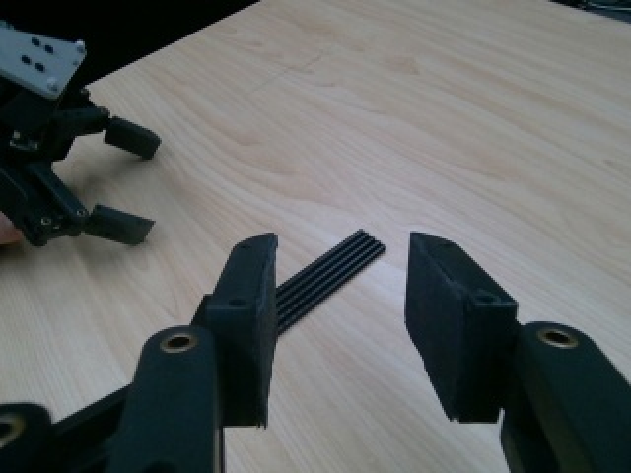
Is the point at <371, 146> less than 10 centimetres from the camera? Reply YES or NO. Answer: NO
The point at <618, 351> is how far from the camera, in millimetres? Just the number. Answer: 223
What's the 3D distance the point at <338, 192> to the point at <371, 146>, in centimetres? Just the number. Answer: 5.4
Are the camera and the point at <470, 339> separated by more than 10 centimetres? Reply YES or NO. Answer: NO
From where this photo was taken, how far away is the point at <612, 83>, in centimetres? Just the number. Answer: 35.2
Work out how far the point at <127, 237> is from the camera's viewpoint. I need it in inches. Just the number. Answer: 11.3
